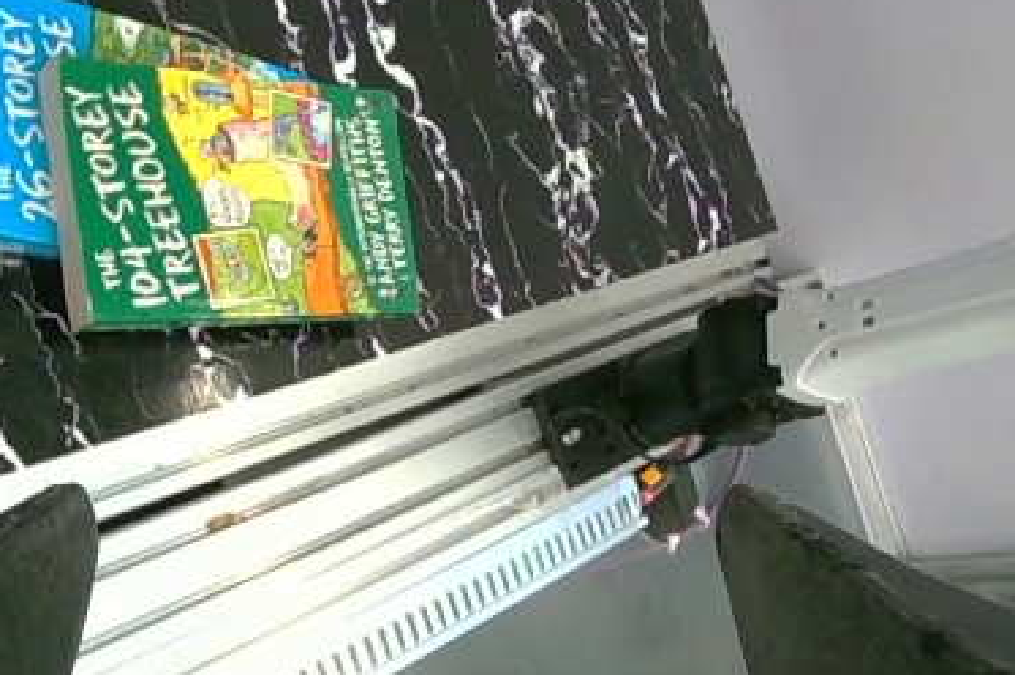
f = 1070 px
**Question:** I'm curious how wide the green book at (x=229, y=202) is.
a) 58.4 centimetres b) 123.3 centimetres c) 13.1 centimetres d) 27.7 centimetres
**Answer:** c

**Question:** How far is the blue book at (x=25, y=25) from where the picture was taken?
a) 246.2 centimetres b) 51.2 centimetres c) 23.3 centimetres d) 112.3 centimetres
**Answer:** b

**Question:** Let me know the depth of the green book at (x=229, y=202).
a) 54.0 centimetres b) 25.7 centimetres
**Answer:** a

